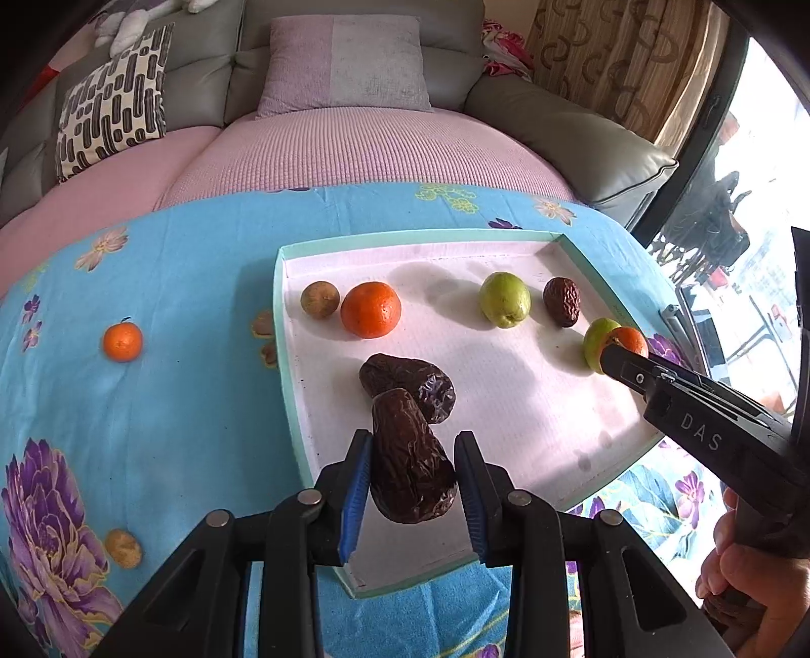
Operator: Sliding the large dark wrinkled fruit at (411,469) away from the small brown fruit at (561,295)? Push it left or right, as the camera sees it?
Robot: left
Operator: Pulling a string tight with the small orange at (372,307) as the anchor and the small brown fruit at (561,295) as the far end, which way does it stretch in the image, right or left?
Robot: right
Operator: If the items were listed from top to bottom as they appear in the image, would the large dark wrinkled fruit at (411,469) come after the small orange at (372,307)?
Robot: yes
Operator: In a depth map where nearer surfaces are rendered brighter, which of the small orange at (372,307) or the large dark wrinkled fruit at (411,469) would appear darker?
Robot: the small orange
Operator: Scanning this photo from top to bottom, which of the small brown fruit at (561,295) or the large dark wrinkled fruit at (411,469) do you reach last?
Robot: the large dark wrinkled fruit
